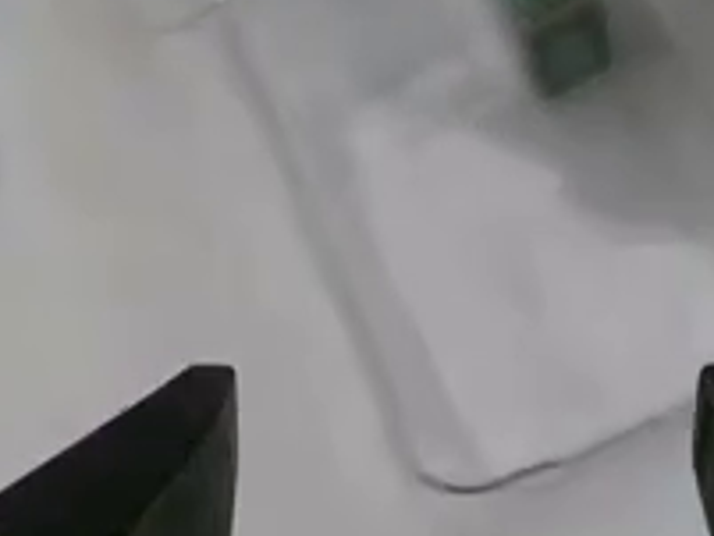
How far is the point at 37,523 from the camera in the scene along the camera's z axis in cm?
7.3

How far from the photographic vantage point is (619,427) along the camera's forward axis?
0.517 metres

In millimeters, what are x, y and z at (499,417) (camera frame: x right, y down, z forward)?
(65, 68, 534)

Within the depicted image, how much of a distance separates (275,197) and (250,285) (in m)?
0.049

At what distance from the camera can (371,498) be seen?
54.1 centimetres

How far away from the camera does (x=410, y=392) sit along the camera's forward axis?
55.1 centimetres

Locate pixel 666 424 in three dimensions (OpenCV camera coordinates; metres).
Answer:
(0.137, 0.069, 0.512)

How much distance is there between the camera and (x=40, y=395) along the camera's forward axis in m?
0.611

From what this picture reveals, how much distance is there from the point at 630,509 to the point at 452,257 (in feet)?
0.474

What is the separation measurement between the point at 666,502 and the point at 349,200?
0.213 metres

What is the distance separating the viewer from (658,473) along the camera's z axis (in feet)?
1.660

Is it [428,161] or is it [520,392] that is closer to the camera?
[520,392]

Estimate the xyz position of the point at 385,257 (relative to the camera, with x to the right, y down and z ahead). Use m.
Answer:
(0.014, -0.006, 0.575)

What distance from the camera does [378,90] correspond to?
1.985ft

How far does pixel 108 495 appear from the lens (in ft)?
0.255

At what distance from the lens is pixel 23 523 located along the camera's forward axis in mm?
73

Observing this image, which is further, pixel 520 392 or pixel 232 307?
pixel 232 307

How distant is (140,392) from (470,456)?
0.175 m

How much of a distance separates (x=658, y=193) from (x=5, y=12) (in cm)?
41.2

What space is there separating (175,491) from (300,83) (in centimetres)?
54.9

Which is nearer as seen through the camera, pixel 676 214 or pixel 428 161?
pixel 676 214
